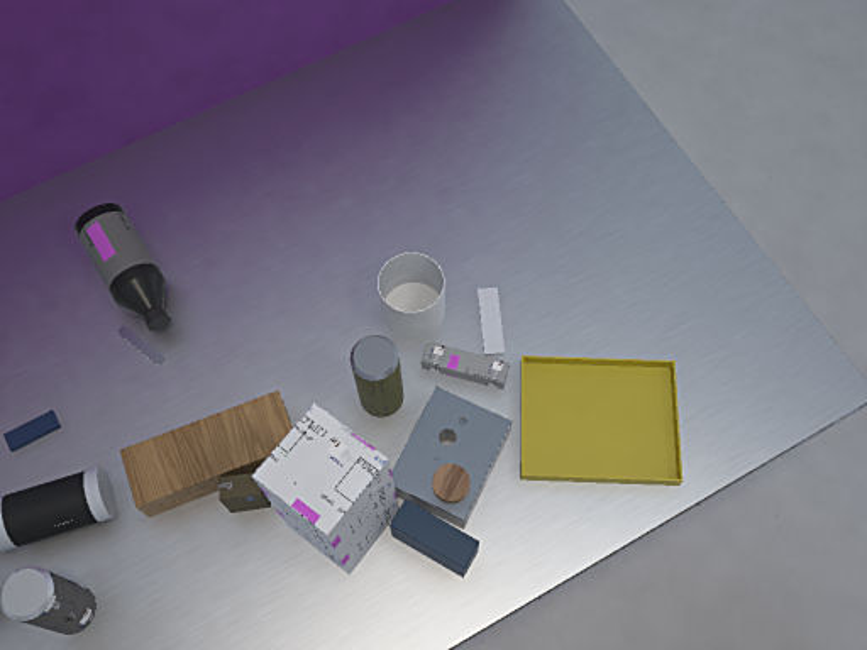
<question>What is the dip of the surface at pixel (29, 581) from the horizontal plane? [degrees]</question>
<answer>About 0°.</answer>
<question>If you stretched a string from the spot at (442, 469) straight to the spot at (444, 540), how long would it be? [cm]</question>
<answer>About 7.8 centimeters.</answer>
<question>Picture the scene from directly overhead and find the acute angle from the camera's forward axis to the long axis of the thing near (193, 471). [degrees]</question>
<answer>About 70°.</answer>
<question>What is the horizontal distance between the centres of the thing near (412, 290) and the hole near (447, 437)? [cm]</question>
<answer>About 18.4 centimeters.</answer>
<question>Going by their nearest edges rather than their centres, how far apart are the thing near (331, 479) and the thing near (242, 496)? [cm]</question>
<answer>About 2.9 centimeters.</answer>
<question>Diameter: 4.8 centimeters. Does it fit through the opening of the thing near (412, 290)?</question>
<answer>Yes.</answer>
